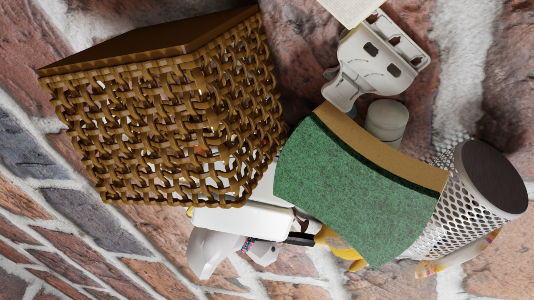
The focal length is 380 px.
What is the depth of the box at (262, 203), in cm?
77.5
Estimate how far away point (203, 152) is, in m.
0.773
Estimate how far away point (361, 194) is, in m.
0.599
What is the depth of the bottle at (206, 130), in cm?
75.4
